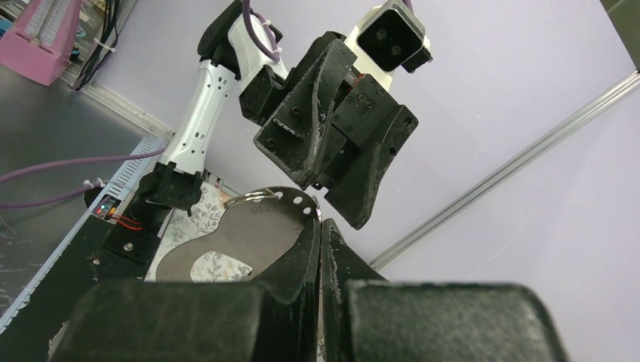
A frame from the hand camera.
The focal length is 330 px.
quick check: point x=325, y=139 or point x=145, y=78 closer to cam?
Point x=325, y=139
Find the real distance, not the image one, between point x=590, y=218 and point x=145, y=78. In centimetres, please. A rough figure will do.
Approx. 109 centimeters
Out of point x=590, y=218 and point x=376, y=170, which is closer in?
Point x=376, y=170
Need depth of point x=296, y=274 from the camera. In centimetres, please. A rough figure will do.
Approx. 8 centimeters
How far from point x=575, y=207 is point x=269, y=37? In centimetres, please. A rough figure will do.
Approx. 80 centimeters
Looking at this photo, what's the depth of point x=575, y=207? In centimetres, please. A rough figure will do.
Approx. 79 centimeters
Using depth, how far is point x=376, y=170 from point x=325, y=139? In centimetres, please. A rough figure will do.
Approx. 5 centimeters
